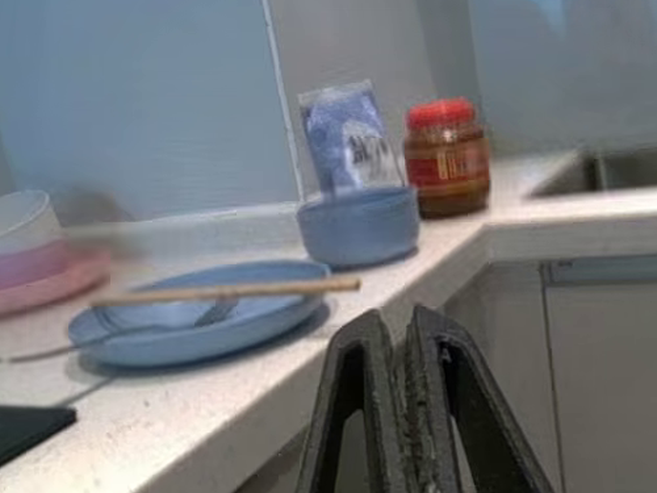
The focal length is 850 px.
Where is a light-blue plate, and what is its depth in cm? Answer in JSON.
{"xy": [147, 341], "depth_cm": 55.5}
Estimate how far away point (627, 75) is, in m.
1.222
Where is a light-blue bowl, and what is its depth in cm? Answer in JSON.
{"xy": [358, 225], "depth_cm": 73.4}
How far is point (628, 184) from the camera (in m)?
1.186
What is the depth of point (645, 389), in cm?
84.0
